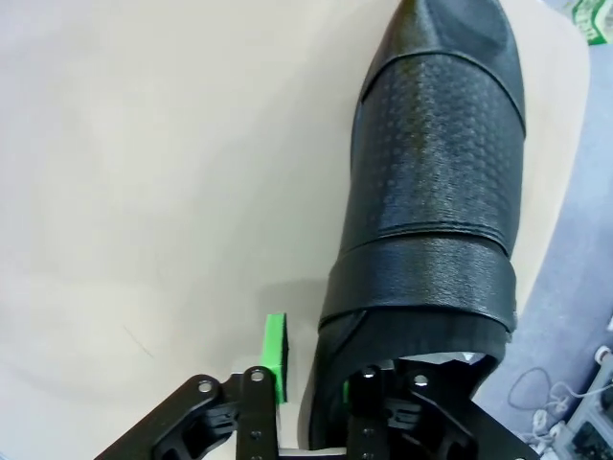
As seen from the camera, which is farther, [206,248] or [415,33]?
[206,248]

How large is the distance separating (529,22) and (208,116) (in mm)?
196

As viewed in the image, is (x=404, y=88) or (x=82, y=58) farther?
(x=82, y=58)

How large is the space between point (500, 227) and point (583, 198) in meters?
1.410

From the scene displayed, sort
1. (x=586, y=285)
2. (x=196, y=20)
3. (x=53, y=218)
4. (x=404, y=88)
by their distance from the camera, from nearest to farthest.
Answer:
(x=404, y=88)
(x=196, y=20)
(x=53, y=218)
(x=586, y=285)

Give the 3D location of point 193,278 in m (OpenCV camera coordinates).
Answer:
(-0.064, 0.024, 0.191)

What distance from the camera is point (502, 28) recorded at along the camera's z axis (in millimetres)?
129

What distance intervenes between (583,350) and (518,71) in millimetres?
1776

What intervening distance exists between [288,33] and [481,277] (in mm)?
143

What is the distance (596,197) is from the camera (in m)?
1.055

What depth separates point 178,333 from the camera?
0.657ft

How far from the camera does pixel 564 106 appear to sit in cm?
16.2

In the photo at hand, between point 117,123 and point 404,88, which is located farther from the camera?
point 117,123

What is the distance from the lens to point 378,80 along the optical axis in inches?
5.28

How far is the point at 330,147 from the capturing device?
6.71 inches

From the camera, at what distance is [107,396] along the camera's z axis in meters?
0.218

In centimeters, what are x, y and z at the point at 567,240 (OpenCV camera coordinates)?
(103.1, 1.2, 110.0)

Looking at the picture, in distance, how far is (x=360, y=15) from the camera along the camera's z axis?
0.495ft

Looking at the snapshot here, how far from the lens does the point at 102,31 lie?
0.497 feet

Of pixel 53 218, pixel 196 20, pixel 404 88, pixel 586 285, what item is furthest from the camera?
pixel 586 285

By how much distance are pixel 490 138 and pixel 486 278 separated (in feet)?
0.179

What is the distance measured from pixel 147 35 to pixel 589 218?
1.546 meters

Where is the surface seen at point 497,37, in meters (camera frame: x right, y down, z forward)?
(0.090, -0.093, 0.126)
